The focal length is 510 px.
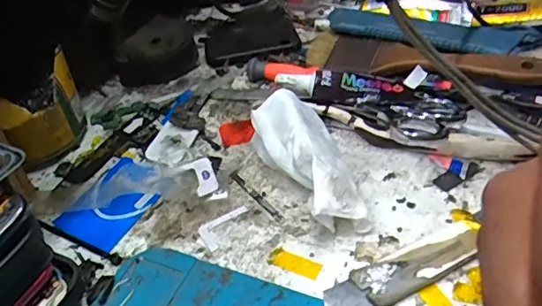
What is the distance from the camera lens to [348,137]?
12.67 inches

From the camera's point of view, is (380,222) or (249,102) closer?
(380,222)

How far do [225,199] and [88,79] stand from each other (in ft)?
0.549

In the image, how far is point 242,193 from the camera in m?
0.289

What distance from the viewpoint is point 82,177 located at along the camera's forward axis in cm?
30.4

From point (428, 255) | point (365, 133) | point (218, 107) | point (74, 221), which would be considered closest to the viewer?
point (428, 255)

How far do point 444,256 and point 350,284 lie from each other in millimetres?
47

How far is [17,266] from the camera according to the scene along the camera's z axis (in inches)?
7.46

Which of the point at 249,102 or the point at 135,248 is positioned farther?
the point at 249,102

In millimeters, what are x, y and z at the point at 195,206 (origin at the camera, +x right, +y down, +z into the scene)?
(-42, 30, 284)

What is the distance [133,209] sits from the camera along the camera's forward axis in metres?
0.284

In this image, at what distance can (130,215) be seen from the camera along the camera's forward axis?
0.923 ft

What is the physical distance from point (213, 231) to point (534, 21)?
10.76 inches

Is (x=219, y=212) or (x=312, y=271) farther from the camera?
(x=219, y=212)

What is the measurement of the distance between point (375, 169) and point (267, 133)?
66 mm

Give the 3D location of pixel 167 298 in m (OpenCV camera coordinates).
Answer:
(-0.048, 0.068, 0.239)

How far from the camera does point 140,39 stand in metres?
0.391

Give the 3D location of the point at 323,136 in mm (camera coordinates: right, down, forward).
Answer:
(30, -9, 296)

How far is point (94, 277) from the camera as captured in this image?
253 millimetres

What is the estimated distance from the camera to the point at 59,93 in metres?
0.306

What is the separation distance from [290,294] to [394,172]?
0.100m

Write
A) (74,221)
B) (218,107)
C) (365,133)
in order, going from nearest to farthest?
(74,221)
(365,133)
(218,107)

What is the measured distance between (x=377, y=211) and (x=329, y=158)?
0.124ft
